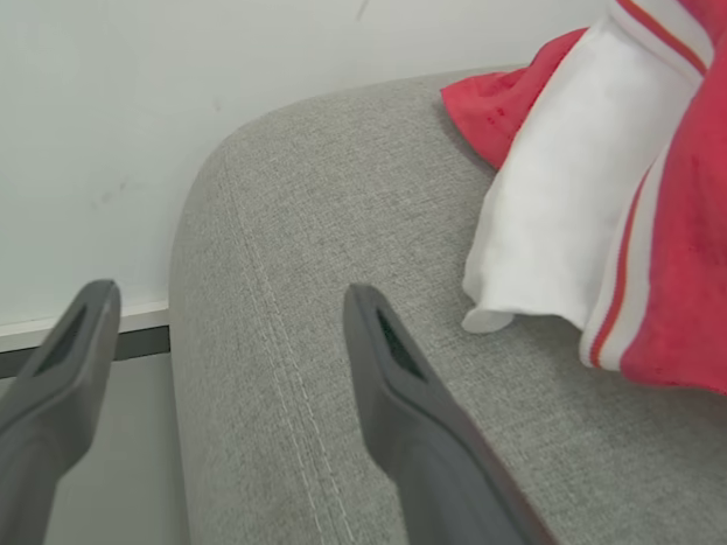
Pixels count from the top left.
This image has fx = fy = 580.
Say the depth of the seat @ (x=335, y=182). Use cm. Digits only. 25.7
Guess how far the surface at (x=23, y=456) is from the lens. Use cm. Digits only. 6.3
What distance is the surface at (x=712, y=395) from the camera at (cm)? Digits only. 16.2
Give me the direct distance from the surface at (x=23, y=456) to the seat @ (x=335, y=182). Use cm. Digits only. 20.5
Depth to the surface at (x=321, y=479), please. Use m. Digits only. 0.165
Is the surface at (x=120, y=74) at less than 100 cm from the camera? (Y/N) Y
